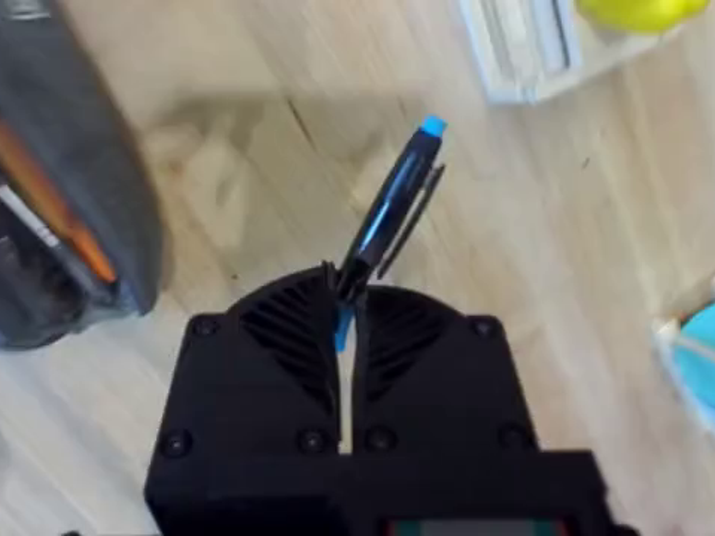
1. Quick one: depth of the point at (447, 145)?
Looks like 39.4 cm.
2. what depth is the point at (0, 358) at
35.0 cm, roughly.
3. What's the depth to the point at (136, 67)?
It's 32.7 cm away.
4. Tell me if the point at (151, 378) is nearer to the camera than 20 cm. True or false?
False.
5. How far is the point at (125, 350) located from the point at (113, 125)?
About 15.0 cm apart.
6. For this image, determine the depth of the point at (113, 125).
Maybe 33.1 cm.
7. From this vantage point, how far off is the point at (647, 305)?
Roughly 48.2 cm.
